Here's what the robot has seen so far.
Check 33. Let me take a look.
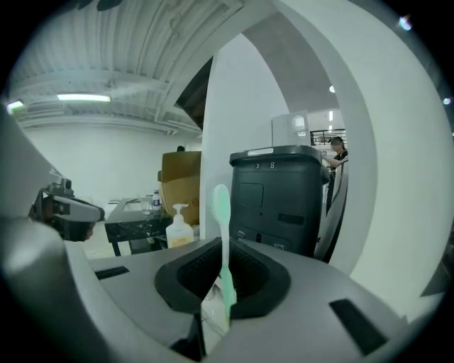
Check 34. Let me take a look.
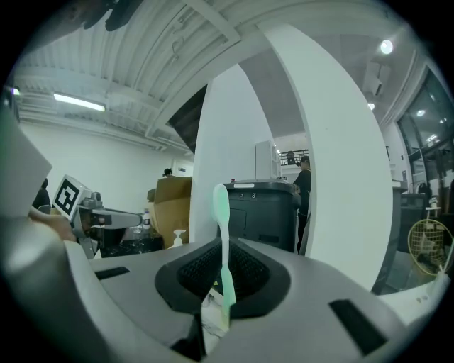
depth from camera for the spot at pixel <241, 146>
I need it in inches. Estimated at 57.1 inches.
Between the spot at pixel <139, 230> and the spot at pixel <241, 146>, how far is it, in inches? approx 60.8 inches
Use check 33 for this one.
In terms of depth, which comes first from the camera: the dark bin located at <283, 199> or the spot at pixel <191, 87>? The dark bin located at <283, 199> is in front.
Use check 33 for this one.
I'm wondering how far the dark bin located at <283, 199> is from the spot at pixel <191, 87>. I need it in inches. Best guess: 84.6 inches.
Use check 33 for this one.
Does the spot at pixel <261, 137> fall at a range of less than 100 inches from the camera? Yes.
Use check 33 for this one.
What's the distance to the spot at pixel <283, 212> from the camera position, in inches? About 18.1 inches from the camera.
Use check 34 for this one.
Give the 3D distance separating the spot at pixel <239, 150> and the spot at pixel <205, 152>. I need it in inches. Straight line: 24.0 inches.
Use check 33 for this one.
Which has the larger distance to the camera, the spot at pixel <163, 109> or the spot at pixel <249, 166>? The spot at pixel <163, 109> is the farther one.
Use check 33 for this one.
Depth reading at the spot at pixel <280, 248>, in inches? I'd say 17.9 inches.
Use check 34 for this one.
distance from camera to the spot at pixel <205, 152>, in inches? It's 36.6 inches away.
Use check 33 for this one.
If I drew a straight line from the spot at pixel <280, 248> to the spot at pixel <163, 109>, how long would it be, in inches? About 113.3 inches, straight-line.
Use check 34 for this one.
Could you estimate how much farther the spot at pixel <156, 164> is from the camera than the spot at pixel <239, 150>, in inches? The gap is 60.9 inches.
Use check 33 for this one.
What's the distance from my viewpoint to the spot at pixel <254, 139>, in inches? Depth: 46.3 inches.
